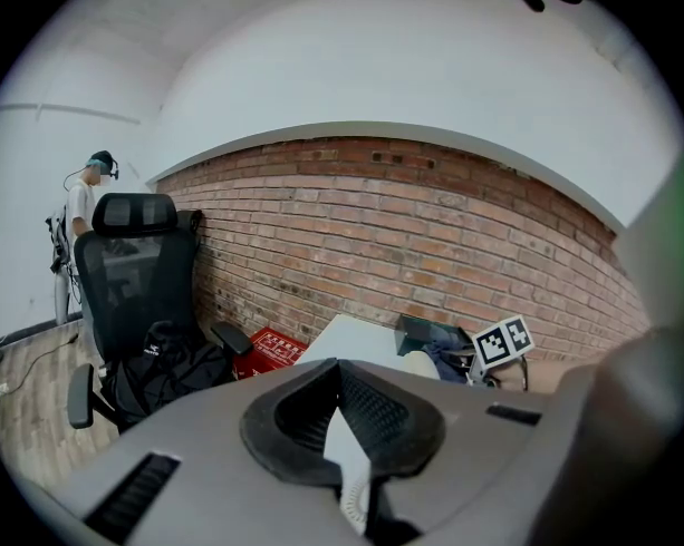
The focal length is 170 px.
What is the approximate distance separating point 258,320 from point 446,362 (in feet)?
2.90

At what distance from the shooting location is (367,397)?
7.4 centimetres

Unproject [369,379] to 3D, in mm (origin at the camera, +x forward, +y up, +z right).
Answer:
(81, -57, 15)

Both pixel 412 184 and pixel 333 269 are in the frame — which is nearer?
pixel 412 184

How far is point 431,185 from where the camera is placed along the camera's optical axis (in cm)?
51.5

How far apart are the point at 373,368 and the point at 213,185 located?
1264 mm

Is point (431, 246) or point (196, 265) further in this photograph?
point (196, 265)

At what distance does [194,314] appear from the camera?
646mm

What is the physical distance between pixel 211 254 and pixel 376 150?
109.0 centimetres

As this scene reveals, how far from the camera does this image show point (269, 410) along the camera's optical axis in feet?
0.16

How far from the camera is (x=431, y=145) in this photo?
0.49m

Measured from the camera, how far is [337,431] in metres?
0.23

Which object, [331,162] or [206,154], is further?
[206,154]

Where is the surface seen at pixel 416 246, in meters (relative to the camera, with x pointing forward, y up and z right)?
(0.565, 0.093, 0.263)

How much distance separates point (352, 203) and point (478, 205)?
456 millimetres

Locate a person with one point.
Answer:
(87,193)

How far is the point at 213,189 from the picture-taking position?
838 mm

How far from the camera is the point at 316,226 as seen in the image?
66.8 centimetres
